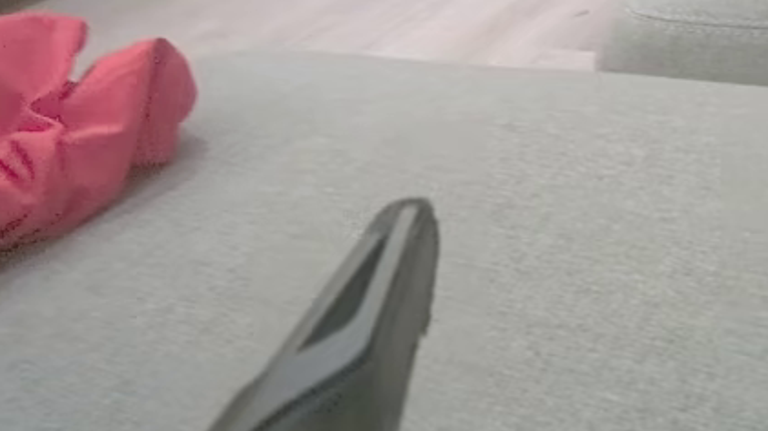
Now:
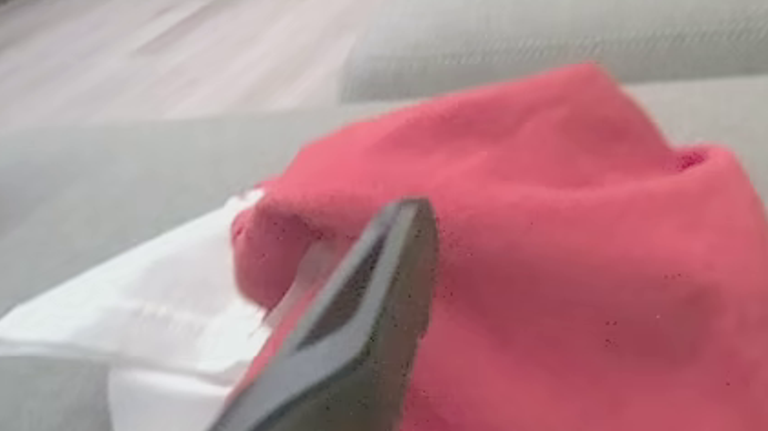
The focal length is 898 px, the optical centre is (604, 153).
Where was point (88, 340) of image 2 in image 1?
out of view
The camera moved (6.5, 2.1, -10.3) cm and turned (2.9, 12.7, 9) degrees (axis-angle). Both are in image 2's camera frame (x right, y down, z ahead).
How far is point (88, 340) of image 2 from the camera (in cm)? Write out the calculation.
Match in image 1: out of view, so can't triangulate
Depth by eye ≈ 25.9 cm
